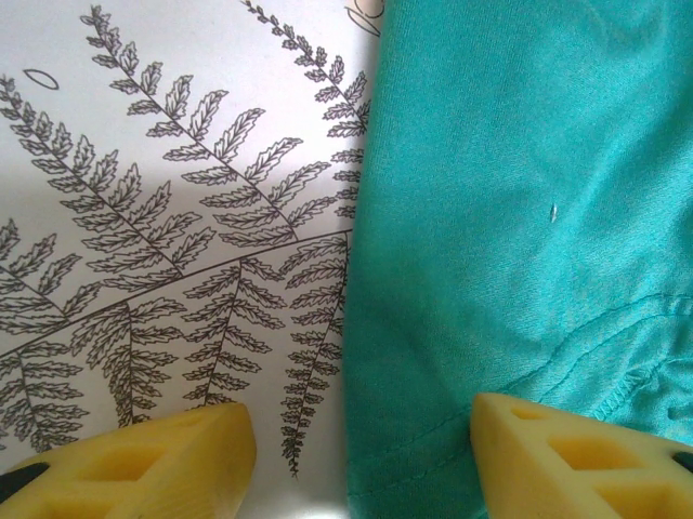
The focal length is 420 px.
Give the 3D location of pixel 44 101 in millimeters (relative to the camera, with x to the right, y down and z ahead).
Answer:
(-54, -28, 73)

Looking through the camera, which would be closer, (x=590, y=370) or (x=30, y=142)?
(x=30, y=142)

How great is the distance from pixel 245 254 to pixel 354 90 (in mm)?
44

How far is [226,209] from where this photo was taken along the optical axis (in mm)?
87

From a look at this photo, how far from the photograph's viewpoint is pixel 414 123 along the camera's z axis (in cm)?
9.8

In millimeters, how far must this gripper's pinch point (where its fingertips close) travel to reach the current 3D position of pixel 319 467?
18

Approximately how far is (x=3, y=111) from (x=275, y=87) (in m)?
0.05

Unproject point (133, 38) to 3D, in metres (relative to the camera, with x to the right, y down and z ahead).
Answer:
(-0.040, -0.041, 0.078)

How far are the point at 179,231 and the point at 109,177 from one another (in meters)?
0.02

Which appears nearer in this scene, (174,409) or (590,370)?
(174,409)

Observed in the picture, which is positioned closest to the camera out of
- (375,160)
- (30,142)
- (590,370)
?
(30,142)

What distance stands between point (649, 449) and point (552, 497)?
2.0 centimetres

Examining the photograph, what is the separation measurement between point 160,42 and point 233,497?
92 mm

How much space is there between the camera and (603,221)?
4.69 inches

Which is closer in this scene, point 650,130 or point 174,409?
point 174,409

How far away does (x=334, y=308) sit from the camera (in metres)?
0.10

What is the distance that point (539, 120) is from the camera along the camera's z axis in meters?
0.11

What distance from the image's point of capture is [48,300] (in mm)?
76

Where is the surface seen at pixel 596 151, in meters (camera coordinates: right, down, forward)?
(0.069, -0.030, 0.117)

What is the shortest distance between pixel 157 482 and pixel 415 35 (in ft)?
0.33

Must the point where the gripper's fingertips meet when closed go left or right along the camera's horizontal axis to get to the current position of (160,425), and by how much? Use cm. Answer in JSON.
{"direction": "left", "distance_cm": 3.6}

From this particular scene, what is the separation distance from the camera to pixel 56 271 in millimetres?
76

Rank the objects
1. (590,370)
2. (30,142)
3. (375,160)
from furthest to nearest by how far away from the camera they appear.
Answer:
(590,370), (375,160), (30,142)

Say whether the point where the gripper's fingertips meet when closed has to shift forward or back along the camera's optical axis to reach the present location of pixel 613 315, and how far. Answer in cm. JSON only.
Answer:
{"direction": "forward", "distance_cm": 3.0}

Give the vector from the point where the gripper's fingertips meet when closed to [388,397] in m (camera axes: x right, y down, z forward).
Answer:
(0.007, -0.001, 0.008)

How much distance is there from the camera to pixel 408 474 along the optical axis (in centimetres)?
10.4

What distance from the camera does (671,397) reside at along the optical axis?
13.1cm
